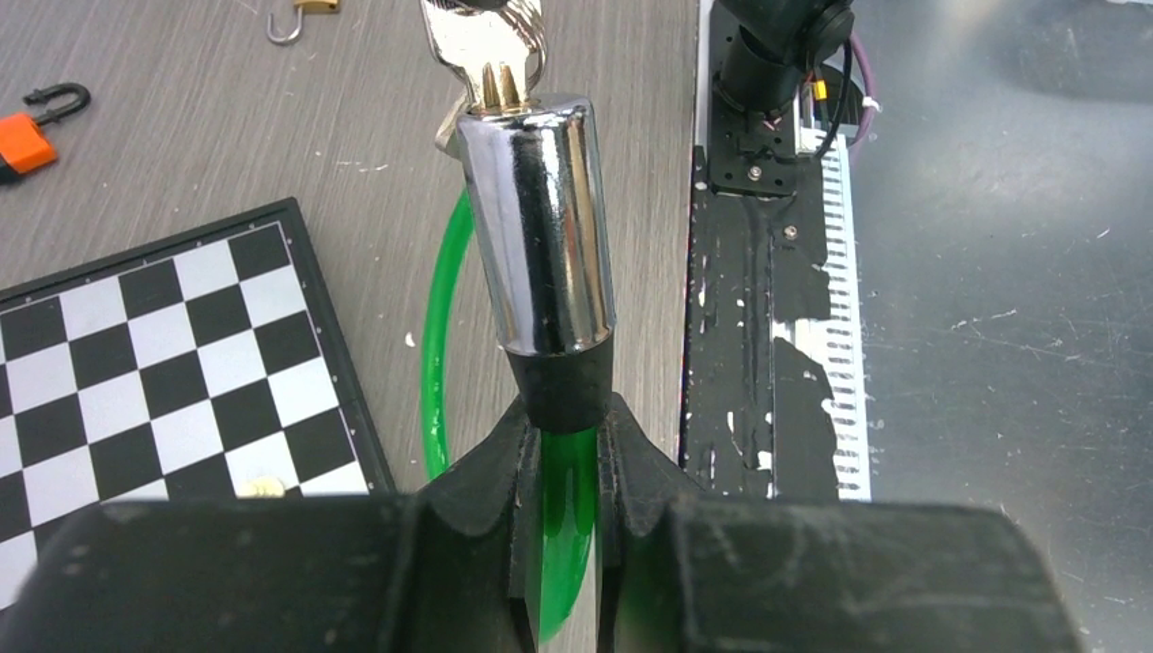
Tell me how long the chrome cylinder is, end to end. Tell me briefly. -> Roughly 4.1 cm.
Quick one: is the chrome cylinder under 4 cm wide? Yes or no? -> yes
